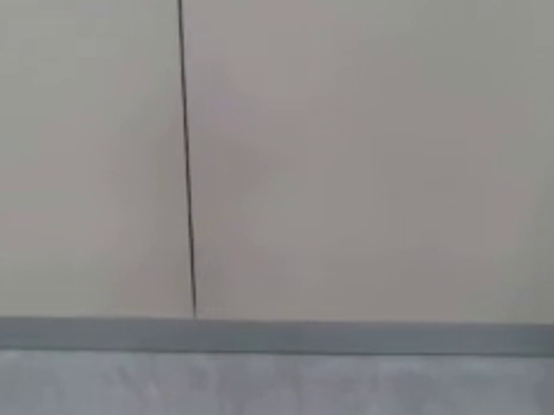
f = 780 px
Q1. Can you measure the spot at pixel x=361, y=60 to the spot at pixel x=266, y=292 in centimeters? Use a full sentence.
A1. The actual distance between the spot at pixel x=361, y=60 and the spot at pixel x=266, y=292 is close to 30.6 cm.

Q2. How far does the spot at pixel x=13, y=201 sit from the spot at pixel x=407, y=325 in centimeters? Reply in plain English.
A2. Straight-line distance, the spot at pixel x=407, y=325 to the spot at pixel x=13, y=201: 48.1 cm.

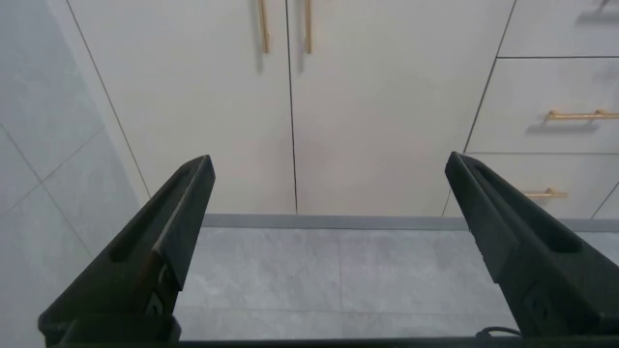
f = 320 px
Q3. Can you measure the spot at pixel x=425, y=276 to the spot at pixel x=349, y=69 in centimeters? Use a full sentence.
A3. The actual distance between the spot at pixel x=425, y=276 and the spot at pixel x=349, y=69 is close to 63.5 cm.

Q4. How far does the spot at pixel x=27, y=251 sit from the spot at pixel x=7, y=40 in centimeters? Reply in plain English.
A4. Straight-line distance, the spot at pixel x=7, y=40 to the spot at pixel x=27, y=251: 34.9 cm.

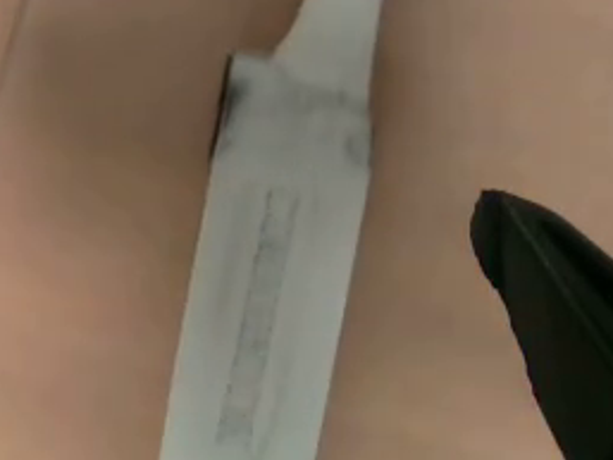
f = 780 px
Q5. Can you measure the spot at pixel x=268, y=134 to the spot at pixel x=77, y=265 in centimeters? Use a full sentence.
A5. The actual distance between the spot at pixel x=268, y=134 and the spot at pixel x=77, y=265 is close to 6.9 cm.

Q6. How far does the spot at pixel x=576, y=272 sit from the spot at pixel x=63, y=170 in centimeters? Reply in plain English.
A6. Straight-line distance, the spot at pixel x=63, y=170 to the spot at pixel x=576, y=272: 16.4 cm.

